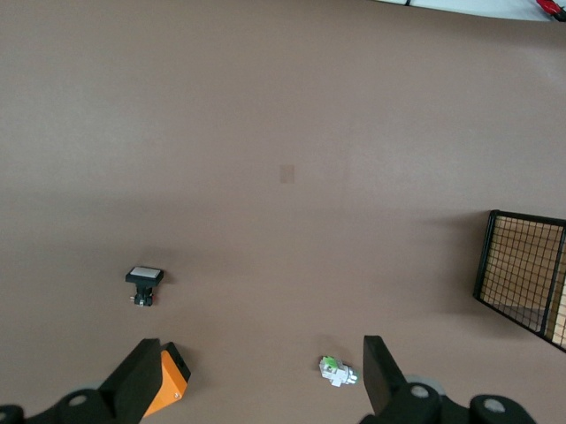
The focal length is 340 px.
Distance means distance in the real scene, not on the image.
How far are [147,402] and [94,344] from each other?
1.777 ft

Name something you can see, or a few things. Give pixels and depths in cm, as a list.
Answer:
- orange box (170, 378): 52.1 cm

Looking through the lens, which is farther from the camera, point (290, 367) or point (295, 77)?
point (290, 367)

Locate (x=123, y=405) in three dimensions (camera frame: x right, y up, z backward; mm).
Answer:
(-55, -64, -116)

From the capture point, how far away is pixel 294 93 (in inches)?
21.35

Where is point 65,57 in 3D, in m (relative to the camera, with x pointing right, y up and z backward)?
(-0.340, 0.243, -0.523)

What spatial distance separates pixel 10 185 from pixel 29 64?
0.19m

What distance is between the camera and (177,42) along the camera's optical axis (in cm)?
52.6

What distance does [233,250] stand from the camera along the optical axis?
1.869 feet

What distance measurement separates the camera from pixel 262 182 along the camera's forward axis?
558 millimetres

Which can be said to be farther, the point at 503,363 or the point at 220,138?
the point at 503,363

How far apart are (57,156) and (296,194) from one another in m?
0.39

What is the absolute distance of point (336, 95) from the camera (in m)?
0.55

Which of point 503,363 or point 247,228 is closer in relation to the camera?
point 247,228

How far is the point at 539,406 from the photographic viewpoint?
625mm

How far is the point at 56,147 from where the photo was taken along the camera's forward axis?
21.19 inches

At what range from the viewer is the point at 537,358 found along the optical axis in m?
0.61

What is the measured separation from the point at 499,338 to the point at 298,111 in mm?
532
